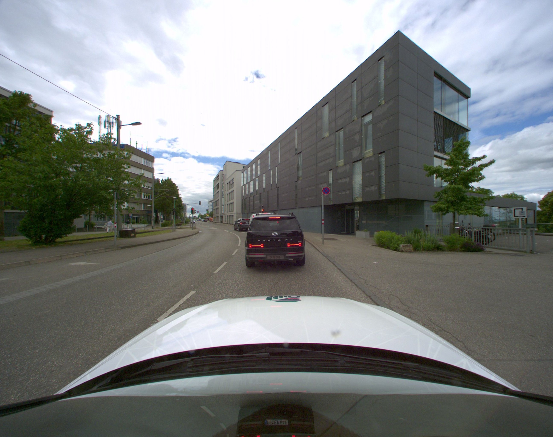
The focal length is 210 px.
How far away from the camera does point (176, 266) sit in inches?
276

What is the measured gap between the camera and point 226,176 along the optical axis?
226 ft

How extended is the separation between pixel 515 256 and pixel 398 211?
27.8ft

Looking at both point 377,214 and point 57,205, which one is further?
point 377,214

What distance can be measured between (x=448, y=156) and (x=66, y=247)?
760 inches

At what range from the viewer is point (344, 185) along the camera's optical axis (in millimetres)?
17386

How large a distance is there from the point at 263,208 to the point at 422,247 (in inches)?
1079

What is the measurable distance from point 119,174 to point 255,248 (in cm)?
1142

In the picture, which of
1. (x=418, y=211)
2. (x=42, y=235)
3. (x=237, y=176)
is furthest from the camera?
(x=237, y=176)

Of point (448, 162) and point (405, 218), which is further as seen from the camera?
point (405, 218)

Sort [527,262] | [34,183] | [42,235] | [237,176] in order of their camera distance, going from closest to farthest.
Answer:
1. [527,262]
2. [34,183]
3. [42,235]
4. [237,176]

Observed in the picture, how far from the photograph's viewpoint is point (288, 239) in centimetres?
598

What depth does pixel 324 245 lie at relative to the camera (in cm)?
1072

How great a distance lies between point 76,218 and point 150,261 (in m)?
8.03

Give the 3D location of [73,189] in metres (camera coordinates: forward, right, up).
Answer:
(10.44, -10.44, 1.38)

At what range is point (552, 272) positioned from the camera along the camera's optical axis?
223 inches

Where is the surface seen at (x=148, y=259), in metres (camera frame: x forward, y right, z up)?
(8.62, -5.50, -1.73)

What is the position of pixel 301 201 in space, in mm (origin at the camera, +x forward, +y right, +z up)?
(23803, 2476, 1788)

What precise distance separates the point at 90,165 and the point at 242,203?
38549 mm

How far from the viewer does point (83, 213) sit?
12051mm

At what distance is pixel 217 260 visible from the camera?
25.2 ft

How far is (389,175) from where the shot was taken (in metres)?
13.5

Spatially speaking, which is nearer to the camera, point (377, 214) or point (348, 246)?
point (348, 246)
